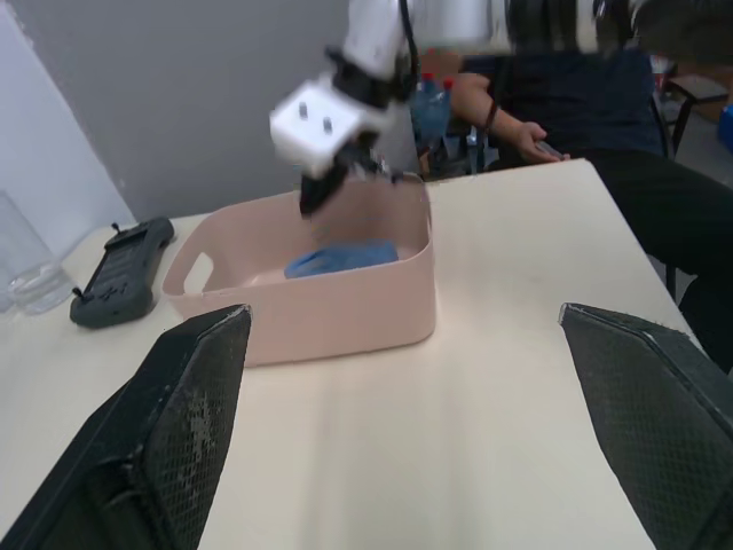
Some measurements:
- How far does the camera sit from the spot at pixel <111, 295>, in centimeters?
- 53 cm
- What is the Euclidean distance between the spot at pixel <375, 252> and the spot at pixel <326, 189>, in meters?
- 0.09 m
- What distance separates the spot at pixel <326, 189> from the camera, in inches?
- 15 in
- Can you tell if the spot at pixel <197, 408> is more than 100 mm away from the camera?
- no
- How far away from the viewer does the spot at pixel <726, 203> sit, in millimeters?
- 860 mm
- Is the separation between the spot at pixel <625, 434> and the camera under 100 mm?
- yes
